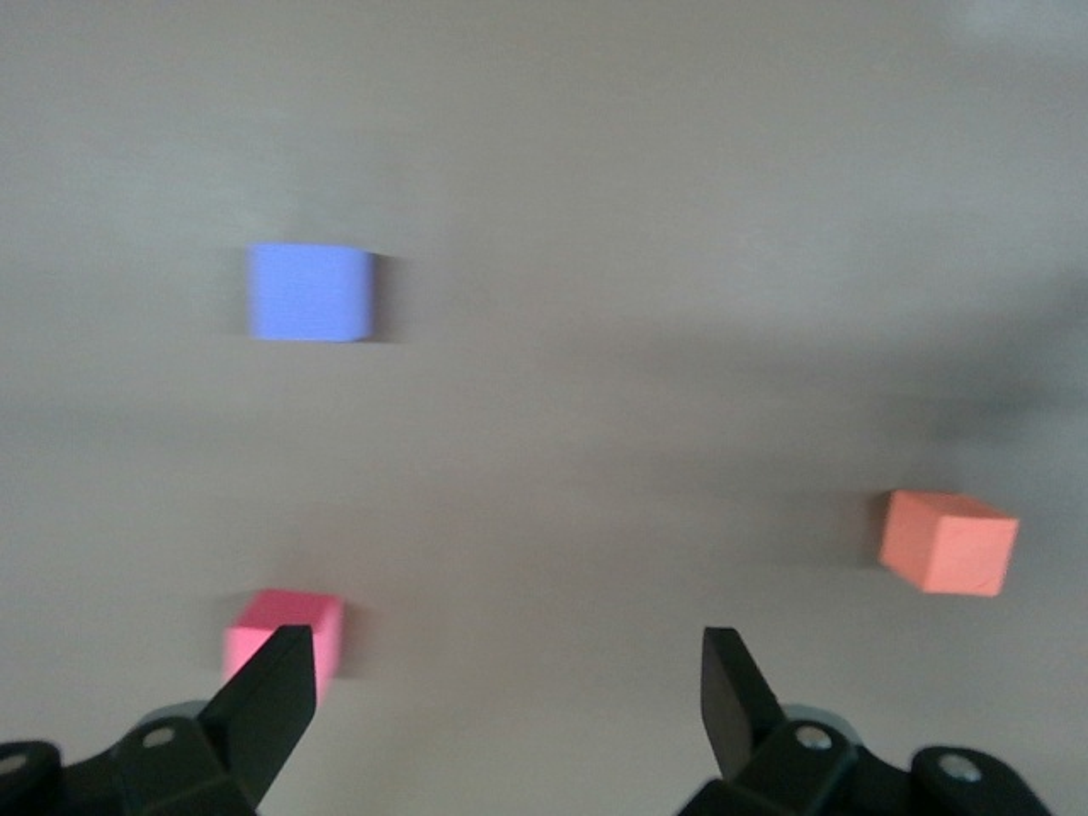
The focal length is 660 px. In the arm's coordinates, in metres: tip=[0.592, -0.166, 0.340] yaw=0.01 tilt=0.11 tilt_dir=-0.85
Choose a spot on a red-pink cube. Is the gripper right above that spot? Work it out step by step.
Red-pink cube: pixel (274, 607)
Where the gripper would land: (504, 422)
Gap right in the image ~ -0.177 m
Gap up in the image ~ -0.134 m
Image right, in the arm's axes = (cos(yaw), sin(yaw)) = (cos(0.01), sin(0.01)) = (1.000, 0.010)
Image up, in the arm's axes = (-sin(yaw), cos(yaw)) = (-0.010, 1.000)
Move = gap right * image right + gap up * image up = -0.177 * (1.000, 0.010) + (-0.134) * (-0.010, 1.000) = (-0.176, -0.136) m
Goal = tip + move = (0.592, -0.166) + (-0.176, -0.136) = (0.416, -0.302) m
Distance to move = sqrt((-0.176)**2 + (-0.136)**2) = 0.222 m
Lined up (within 0.02 m)? 0.222 >= 0.02, so no
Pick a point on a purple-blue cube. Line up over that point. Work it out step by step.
Purple-blue cube: pixel (311, 289)
Where the gripper would land: (504, 422)
Gap right in the image ~ -0.120 m
Gap up in the image ~ 0.100 m
Image right, in the arm's axes = (cos(yaw), sin(yaw)) = (cos(0.01), sin(0.01)) = (1.000, 0.010)
Image up, in the arm's axes = (-sin(yaw), cos(yaw)) = (-0.010, 1.000)
Move = gap right * image right + gap up * image up = -0.120 * (1.000, 0.010) + 0.100 * (-0.010, 1.000) = (-0.121, 0.099) m
Goal = tip + move = (0.592, -0.166) + (-0.121, 0.099) = (0.471, -0.067) m
Distance to move = sqrt((-0.121)**2 + 0.099**2) = 0.156 m
Lined up to begin with (within 0.02 m)? 0.156 >= 0.02, so no
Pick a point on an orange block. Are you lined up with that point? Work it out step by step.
Orange block: pixel (946, 539)
Where the gripper would land: (504, 422)
Gap right in the image ~ 0.322 m
Gap up in the image ~ -0.086 m
Image right, in the arm's axes = (cos(yaw), sin(yaw)) = (cos(0.01), sin(0.01)) = (1.000, 0.010)
Image up, in the arm's axes = (-sin(yaw), cos(yaw)) = (-0.010, 1.000)
Move = gap right * image right + gap up * image up = 0.322 * (1.000, 0.010) + (-0.086) * (-0.010, 1.000) = (0.323, -0.083) m
Goal = tip + move = (0.592, -0.166) + (0.323, -0.083) = (0.915, -0.249) m
Distance to move = sqrt(0.323**2 + (-0.083)**2) = 0.333 m
Lined up (within 0.02 m)? 0.333 >= 0.02, so no
